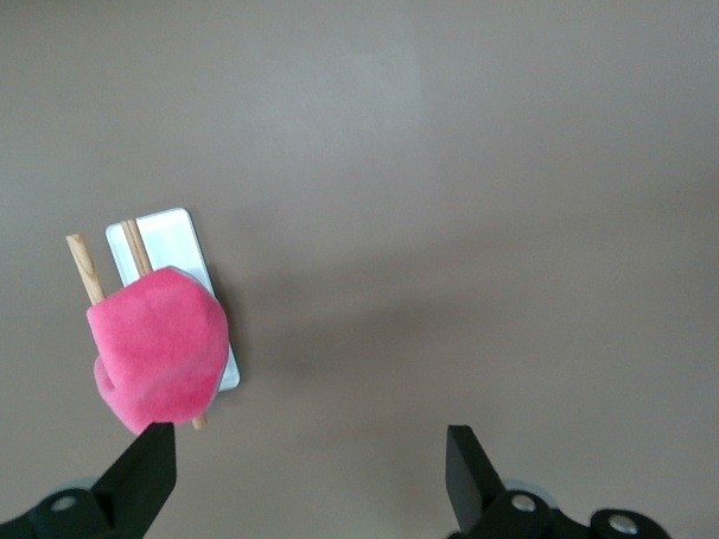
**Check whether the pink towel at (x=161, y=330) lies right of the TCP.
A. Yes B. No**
B.

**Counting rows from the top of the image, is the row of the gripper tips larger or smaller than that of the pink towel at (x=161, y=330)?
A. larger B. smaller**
A.

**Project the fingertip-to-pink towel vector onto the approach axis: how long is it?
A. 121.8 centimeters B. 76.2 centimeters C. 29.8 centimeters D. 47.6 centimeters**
C.

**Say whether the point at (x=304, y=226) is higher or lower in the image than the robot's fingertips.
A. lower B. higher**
B.

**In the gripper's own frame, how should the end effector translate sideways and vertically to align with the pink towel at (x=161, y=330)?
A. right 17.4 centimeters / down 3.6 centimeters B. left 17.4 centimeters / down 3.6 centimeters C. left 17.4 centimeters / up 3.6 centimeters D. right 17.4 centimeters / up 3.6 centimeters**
B.

